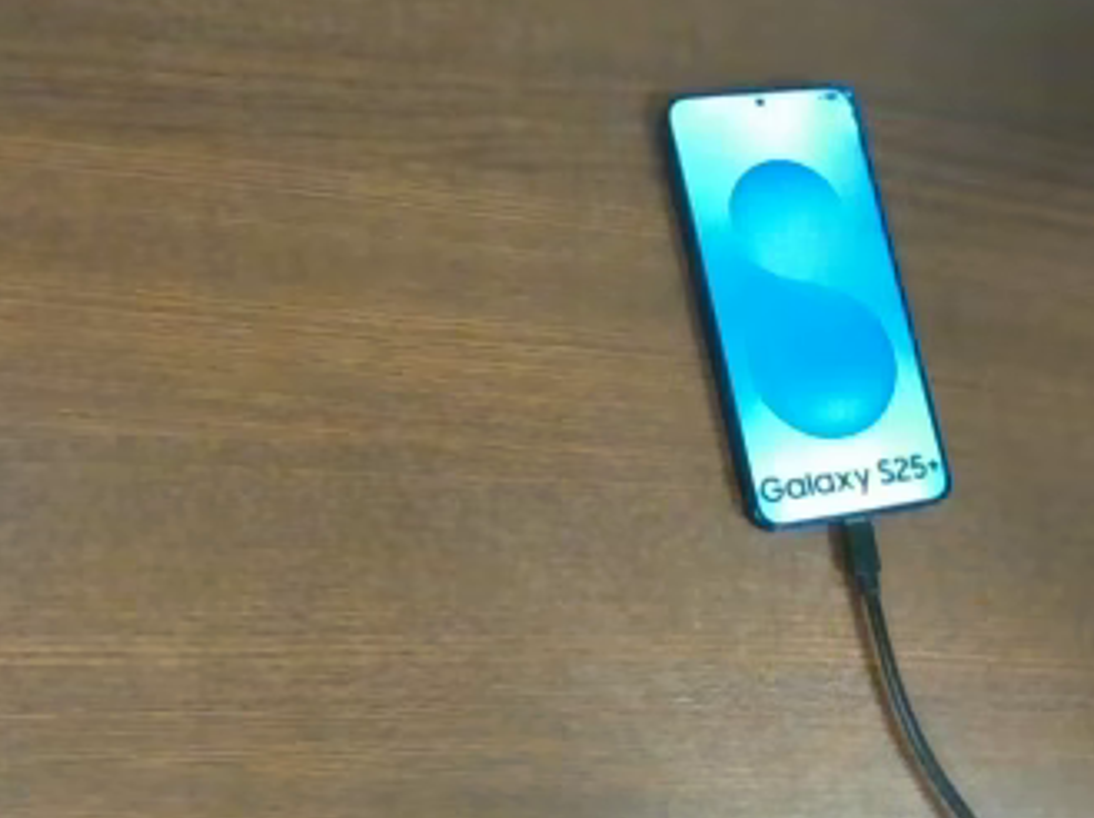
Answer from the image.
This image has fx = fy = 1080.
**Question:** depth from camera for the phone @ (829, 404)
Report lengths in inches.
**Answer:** The phone @ (829, 404) sits about 14.6 inches away.

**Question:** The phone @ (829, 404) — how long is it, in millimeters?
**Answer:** I'd say 156 millimeters.

